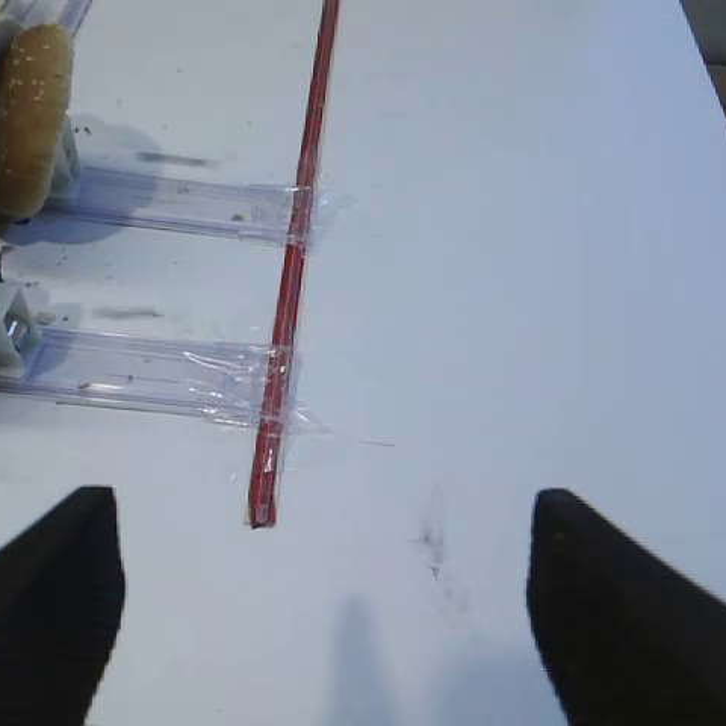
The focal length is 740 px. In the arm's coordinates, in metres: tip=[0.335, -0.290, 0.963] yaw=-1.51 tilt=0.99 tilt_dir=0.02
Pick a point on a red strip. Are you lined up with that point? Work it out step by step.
Red strip: pixel (266, 462)
Where the gripper would land, going straight down: (295, 715)
Offset right in the picture ≈ -0.014 m
Offset up in the picture ≈ 0.096 m
Picture right, in the arm's axes = (cos(yaw), sin(yaw)) = (cos(-1.51), sin(-1.51)) = (0.061, -0.998)
Picture up, in the arm's axes = (-sin(yaw), cos(yaw)) = (0.998, 0.061)
Move = offset right · picture right + offset up · picture up = -0.014 · (0.061, -0.998) + 0.096 · (0.998, 0.061) = (0.095, 0.020) m
Goal = tip + move = (0.335, -0.290) + (0.095, 0.020) = (0.430, -0.270) m
Distance to move = √(0.095² + 0.020²) = 0.097 m
Lined up (within 0.02 m)? 0.097 ≥ 0.02, so no
